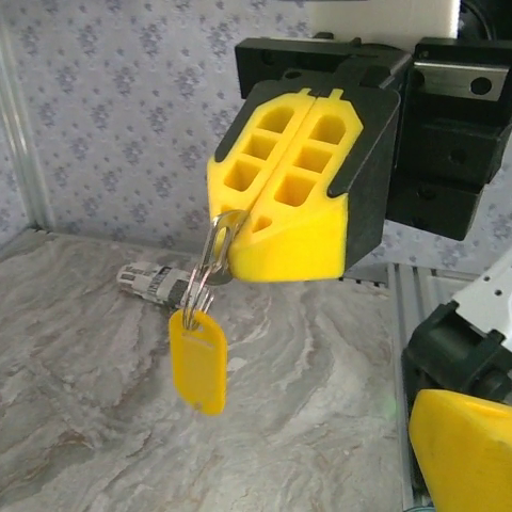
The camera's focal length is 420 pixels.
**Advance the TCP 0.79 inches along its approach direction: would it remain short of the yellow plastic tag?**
yes

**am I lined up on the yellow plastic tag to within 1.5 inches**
yes

